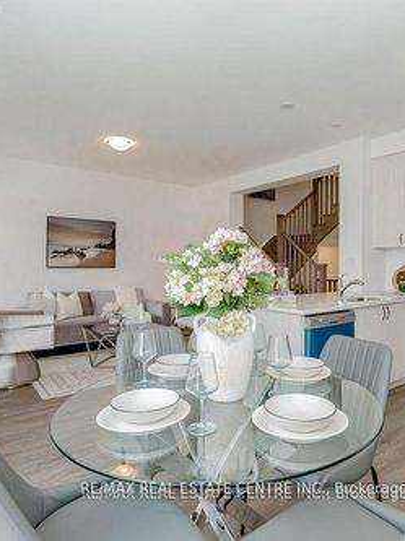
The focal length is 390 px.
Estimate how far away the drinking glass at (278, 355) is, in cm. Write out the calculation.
Endpoints: (280, 334), (280, 370)
Real size ~ 15.4 cm
Apparent size = 370 - 334 = 36 px
Depth = focal length * real size / apparent size = 390 * 15.4 / 36 = 166.8 cm
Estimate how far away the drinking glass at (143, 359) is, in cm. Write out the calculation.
Endpoints: (142, 329), (149, 386)
Real size ~ 23.8 cm
Apparent size = sqrt((149 - 142)**2 + (386 - 329)**2) = 57 px
Depth = focal length * real size / apparent size = 390 * 23.8 / 57 = 162.8 cm
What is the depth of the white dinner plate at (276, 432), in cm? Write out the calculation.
Endpoints: (251, 421), (348, 426)
Real size ~ 30.5 cm
Apparent size = sqrt((348 - 251)**2 + (426 - 421)**2) = 97 px
Depth = focal length * real size / apparent size = 390 * 30.5 / 97 = 122.6 cm
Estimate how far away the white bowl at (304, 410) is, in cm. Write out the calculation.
Endpoints: (263, 408), (337, 408)
Real size ~ 24.6 cm
Apparent size = 337 - 263 = 74 px
Depth = focal length * real size / apparent size = 390 * 24.6 / 74 = 129.6 cm
